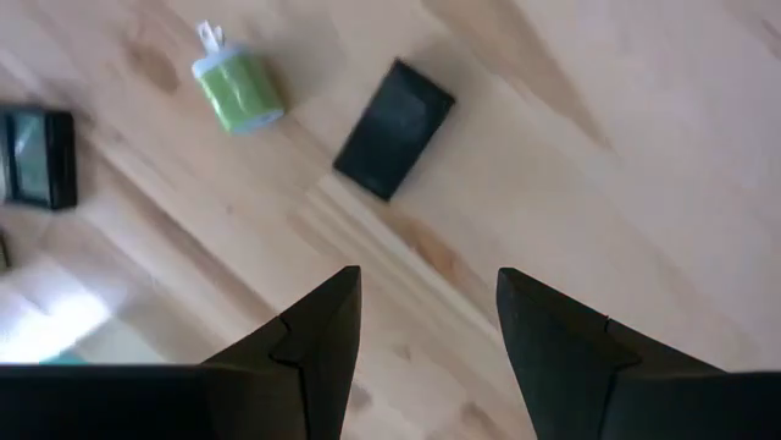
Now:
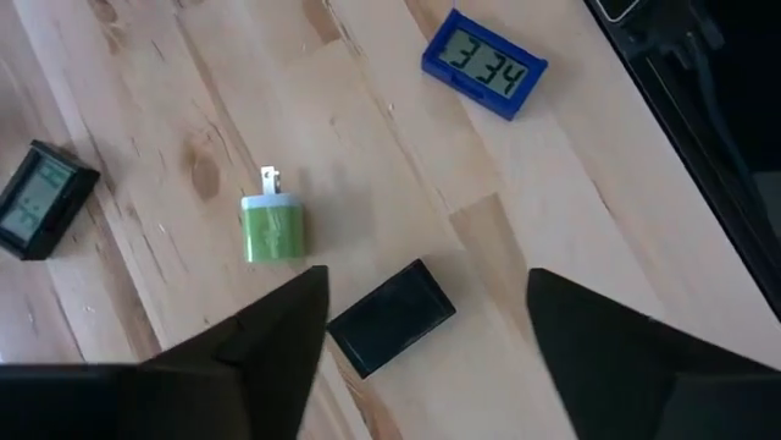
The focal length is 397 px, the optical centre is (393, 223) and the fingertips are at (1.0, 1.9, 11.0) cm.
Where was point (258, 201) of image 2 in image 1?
[206, 64]
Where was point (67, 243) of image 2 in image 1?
[84, 186]
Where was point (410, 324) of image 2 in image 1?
[413, 134]
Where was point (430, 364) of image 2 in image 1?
[453, 170]
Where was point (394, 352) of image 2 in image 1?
[408, 166]
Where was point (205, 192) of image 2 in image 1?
[169, 85]
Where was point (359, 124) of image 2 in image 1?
out of view
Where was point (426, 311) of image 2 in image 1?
[424, 111]
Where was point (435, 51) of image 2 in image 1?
out of view
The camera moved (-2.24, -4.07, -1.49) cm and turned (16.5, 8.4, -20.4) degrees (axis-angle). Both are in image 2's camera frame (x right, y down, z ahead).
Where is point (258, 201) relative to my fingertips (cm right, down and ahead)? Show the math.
Match in image 1: (206, 64)
Lens distortion: small
With the camera's turn undone = (206, 64) rotated by (-16.5, -8.4, 20.4) degrees = (200, 115)
Disparity in y = 115 - 201 = -86 px
Pixels from centre = 115 - 223 = -108 px
Depth = (focal length * move down - pixels from centre * move ahead) / disparity = (397 * (-4.07) - (-108) * (-1.49)) / (-86) = (-1615.79 - 160.92) / (-86) = -1776.71 / (-86) = 20.7 cm
Right of the camera = (x - centre x) * depth / focal length = (258 - 393) * 20.7 / 397 = -7.0 cm
Down from the camera = (y - centre y) * depth / focal length = (201 - 223) * 20.7 / 397 = -1.1 cm
From the fingertips = (right, down, depth) - fingertips = (-7.0, -1.1, 20.7) - (1.0, 1.9, 11.0) = (-8.0, -3.0, 9.7) cm
Would the fingertips close on that exact spot? no
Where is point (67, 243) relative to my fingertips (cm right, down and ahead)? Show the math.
Match in image 1: (84, 186)
Lens distortion: small
With the camera's turn undone = (84, 186) rotated by (-16.5, -8.4, 20.4) degrees = (6, 173)
Disparity in y = 173 - 243 = -70 px
Pixels from centre = 173 - 223 = -50 px
Depth = (focal length * move down - pixels from centre * move ahead) / disparity = (397 * (-4.07) - (-50) * (-1.49)) / (-70) = (-1615.79 - 74.5) / (-70) = -1690.29 / (-70) = 24.1 cm
Right of the camera ~ -20.1 cm
Down from the camera ~ 1.2 cm
From the fingertips = (right, down, depth) - fingertips = (-20.1, 1.2, 24.1) - (1.0, 1.9, 11.0) = (-21.1, -0.7, 13.1) cm
Would the fingertips close on that exact spot? no
